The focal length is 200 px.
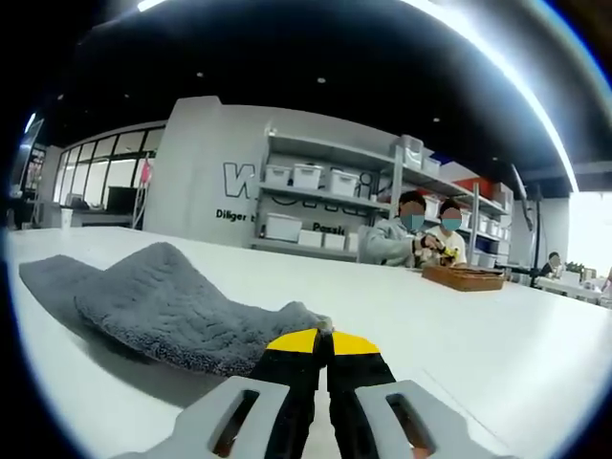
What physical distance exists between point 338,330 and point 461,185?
4099 mm

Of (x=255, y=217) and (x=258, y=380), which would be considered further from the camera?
(x=255, y=217)

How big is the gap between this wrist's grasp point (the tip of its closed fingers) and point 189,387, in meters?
0.122

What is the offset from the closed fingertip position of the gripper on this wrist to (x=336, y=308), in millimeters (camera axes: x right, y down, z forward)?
(21, 63, 205)

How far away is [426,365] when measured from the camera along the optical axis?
0.541ft

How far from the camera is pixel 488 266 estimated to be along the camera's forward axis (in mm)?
2596

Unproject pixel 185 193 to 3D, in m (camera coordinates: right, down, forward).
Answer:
(-1.761, -0.611, 2.231)

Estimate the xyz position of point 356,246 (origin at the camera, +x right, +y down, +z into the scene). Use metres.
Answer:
(0.453, 0.079, 2.339)

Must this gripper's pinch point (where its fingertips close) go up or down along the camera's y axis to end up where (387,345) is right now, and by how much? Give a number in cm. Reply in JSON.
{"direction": "down", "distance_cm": 7.5}

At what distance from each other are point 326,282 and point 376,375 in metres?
0.444

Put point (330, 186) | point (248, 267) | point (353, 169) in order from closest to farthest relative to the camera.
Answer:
point (248, 267) < point (330, 186) < point (353, 169)

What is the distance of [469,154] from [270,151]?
11.000ft

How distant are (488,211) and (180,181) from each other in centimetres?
527.0

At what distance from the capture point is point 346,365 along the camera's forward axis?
76 millimetres

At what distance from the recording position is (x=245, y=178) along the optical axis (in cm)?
243.7

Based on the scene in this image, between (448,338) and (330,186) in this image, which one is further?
(330,186)

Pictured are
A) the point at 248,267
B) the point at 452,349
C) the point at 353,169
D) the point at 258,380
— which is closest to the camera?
the point at 258,380

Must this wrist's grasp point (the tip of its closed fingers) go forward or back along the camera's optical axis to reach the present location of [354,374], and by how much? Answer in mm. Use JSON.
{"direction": "back", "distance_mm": 58}

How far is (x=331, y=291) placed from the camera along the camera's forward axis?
434 mm

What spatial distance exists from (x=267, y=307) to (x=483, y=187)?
4818 millimetres

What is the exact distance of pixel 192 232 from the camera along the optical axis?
7.676 ft

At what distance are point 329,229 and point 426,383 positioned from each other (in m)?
2.542

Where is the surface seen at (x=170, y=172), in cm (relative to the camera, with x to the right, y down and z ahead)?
(-199.7, -91.2, 211.6)

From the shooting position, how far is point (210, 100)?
2124 mm

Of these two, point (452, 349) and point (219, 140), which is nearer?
point (452, 349)

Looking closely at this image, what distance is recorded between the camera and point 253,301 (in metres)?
0.301

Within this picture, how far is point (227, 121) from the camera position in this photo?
2.299 m
